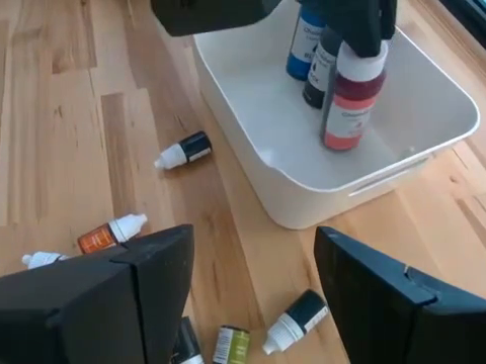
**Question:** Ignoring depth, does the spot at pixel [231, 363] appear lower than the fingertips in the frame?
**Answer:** Yes.

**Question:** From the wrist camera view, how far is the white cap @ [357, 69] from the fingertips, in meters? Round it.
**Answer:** About 0.14 meters from the white cap @ [357, 69].

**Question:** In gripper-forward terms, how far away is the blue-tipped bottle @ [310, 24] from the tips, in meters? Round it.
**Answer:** The blue-tipped bottle @ [310, 24]: 0.20 meters.

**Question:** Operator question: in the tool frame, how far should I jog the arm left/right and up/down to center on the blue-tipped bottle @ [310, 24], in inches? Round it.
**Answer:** Go 2 inches to the right and 3 inches up.

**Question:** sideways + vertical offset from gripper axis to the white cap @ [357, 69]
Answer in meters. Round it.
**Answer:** In gripper coordinates, pointing the fingers straight at the white cap @ [357, 69] calls for a shift of 0.07 meters to the right and 0.05 meters up.

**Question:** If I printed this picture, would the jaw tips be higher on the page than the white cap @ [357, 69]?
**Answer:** No.

